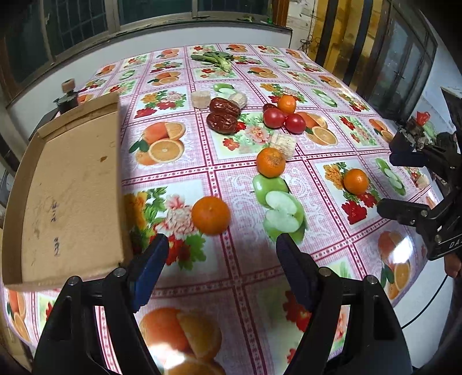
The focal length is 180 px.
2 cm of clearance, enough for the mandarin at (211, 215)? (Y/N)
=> N
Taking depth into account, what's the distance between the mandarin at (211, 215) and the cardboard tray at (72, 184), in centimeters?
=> about 19.1 cm
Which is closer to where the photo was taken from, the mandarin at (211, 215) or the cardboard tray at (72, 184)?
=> the mandarin
